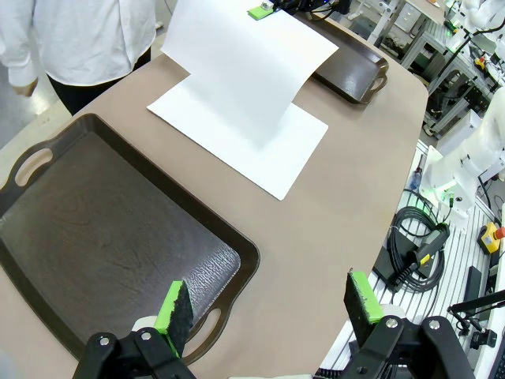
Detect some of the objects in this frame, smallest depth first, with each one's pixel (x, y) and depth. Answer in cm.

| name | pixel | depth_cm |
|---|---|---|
| dark brown tray | [95, 237] | 37.1 |
| black coiled cable | [407, 276] | 59.5 |
| dark brown tray | [357, 73] | 68.4 |
| blue screwdriver | [413, 185] | 76.2 |

